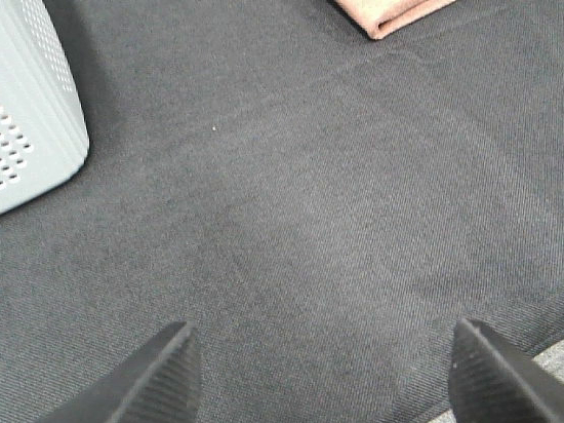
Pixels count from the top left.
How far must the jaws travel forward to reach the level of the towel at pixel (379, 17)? 41.9 centimeters
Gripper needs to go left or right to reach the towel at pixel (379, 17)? Right
